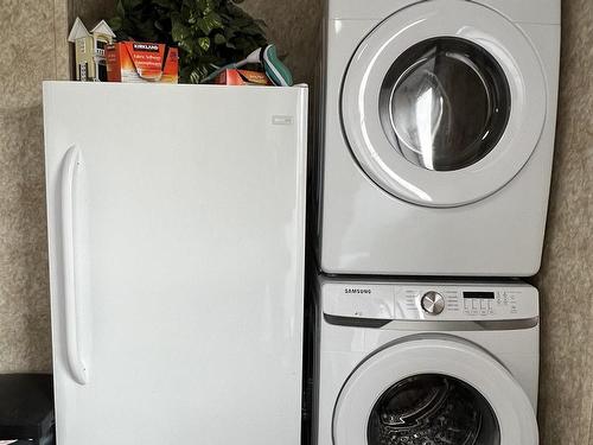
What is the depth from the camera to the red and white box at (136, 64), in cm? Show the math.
Opposite edges: (104, 60), (178, 61)
Actual size parallel to the image plane ≈ 19.0 cm
Size in the image = √((178 − 104)² + (61 − 60)²) = 74 px
Focal length ≈ 460 px
Depth = focal length × actual size ÷ size in the image = 460 × 19.0 ÷ 74 = 118.1 cm
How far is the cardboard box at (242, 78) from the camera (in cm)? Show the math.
Opposite edges: (213, 81), (270, 81)
Actual size parallel to the image plane ≈ 15.1 cm
Size in the image = 270 − 213 = 57 px
Depth = focal length × actual size ÷ size in the image = 460 × 15.1 ÷ 57 = 121.9 cm
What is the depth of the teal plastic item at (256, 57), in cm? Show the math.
Opposite edges: (201, 80), (293, 84)
Actual size parallel to the image plane ≈ 24.9 cm
Size in the image = √((293 − 201)² + (84 − 80)²) = 92 px
Depth = focal length × actual size ÷ size in the image = 460 × 24.9 ÷ 92 = 124.5 cm
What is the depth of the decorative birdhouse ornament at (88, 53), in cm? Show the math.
Opposite edges: (78, 16), (78, 80)
Actual size parallel to the image plane ≈ 17.7 cm
Size in the image = 80 − 16 = 64 px
Depth = focal length × actual size ÷ size in the image = 460 × 17.7 ÷ 64 = 127.2 cm
